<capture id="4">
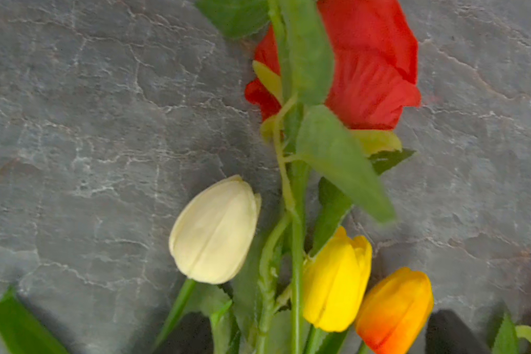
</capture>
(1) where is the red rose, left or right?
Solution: right
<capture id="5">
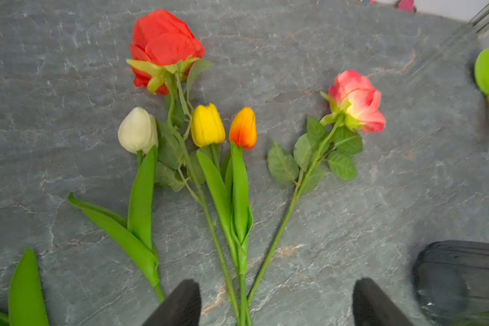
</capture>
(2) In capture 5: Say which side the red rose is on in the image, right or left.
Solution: left
